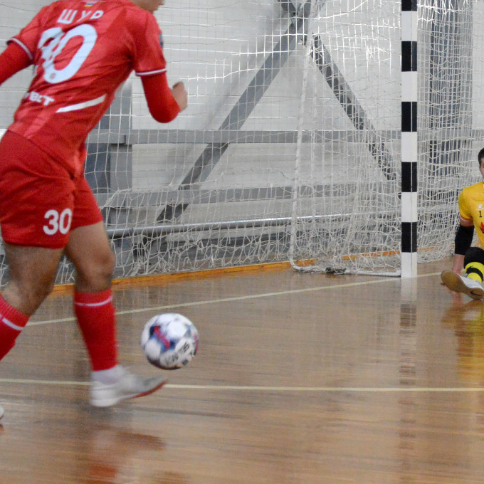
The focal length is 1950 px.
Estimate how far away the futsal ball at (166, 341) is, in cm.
610.2
